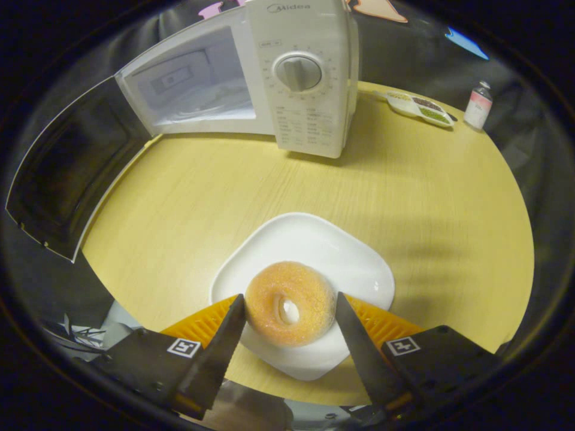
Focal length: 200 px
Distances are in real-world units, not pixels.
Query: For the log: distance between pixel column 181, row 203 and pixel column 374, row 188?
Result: Around 24.0 cm
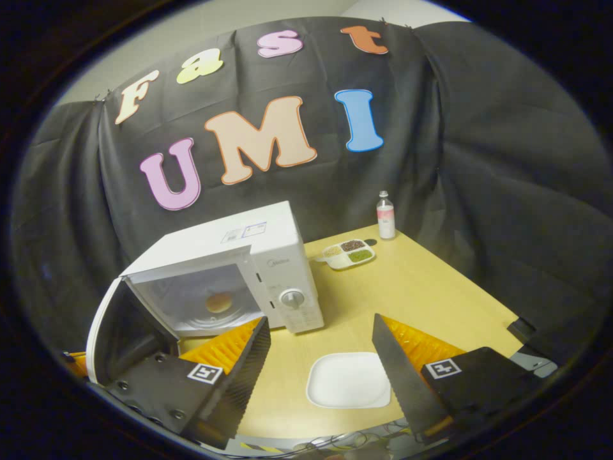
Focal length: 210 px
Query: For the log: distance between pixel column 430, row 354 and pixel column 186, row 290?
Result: Around 64.0 cm
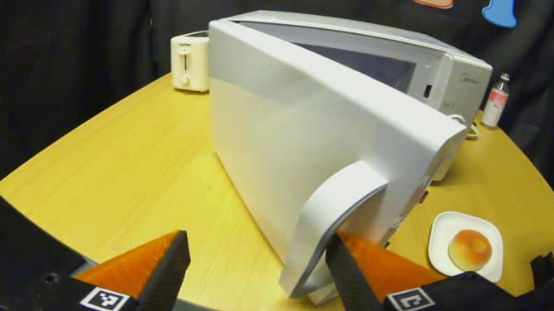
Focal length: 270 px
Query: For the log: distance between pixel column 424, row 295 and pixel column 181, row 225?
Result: Around 30.4 cm
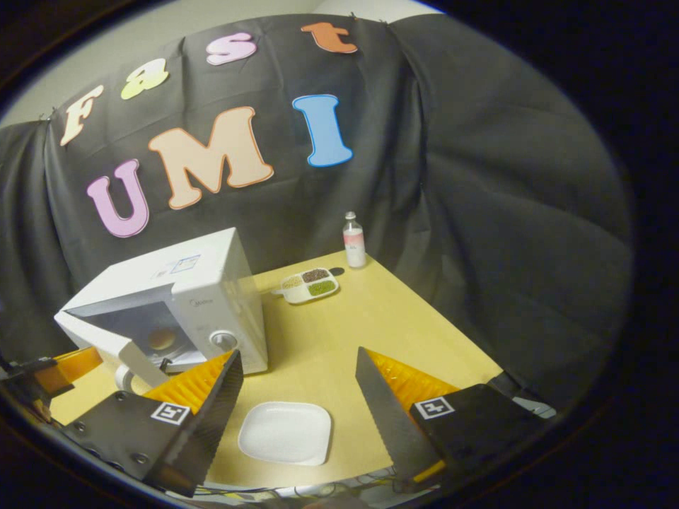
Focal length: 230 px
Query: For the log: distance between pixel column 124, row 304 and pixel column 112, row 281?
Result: Around 13.6 cm
